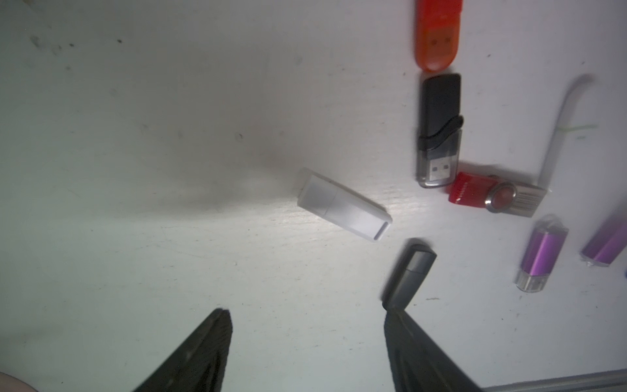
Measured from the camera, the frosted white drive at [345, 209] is 0.126 m away.
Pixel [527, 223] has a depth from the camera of 0.144 m.
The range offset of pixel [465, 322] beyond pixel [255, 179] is 0.051 m.
